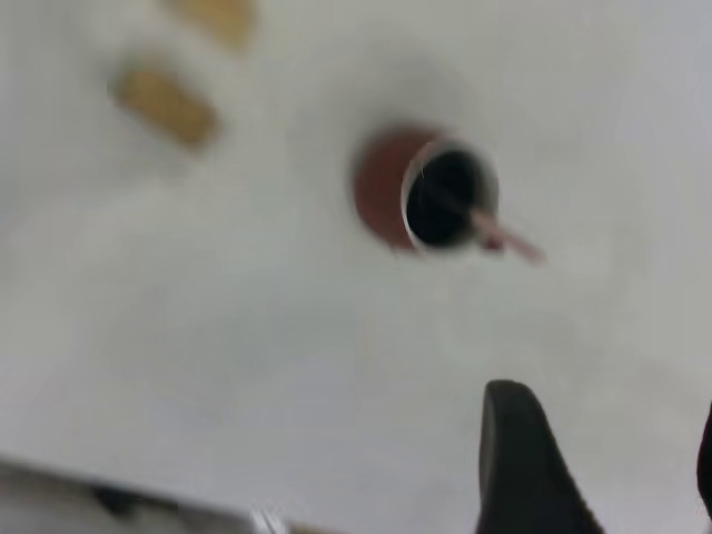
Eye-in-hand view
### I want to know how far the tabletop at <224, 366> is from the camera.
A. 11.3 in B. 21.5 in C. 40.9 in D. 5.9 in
B

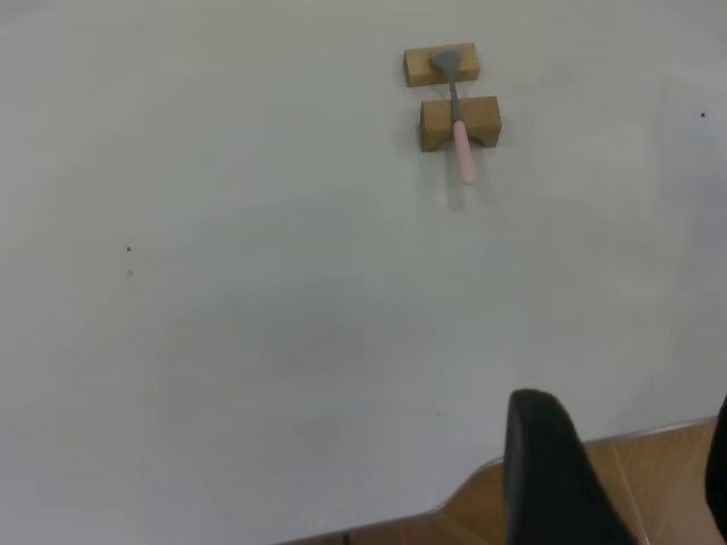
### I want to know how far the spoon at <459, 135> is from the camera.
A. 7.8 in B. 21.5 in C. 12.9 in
B

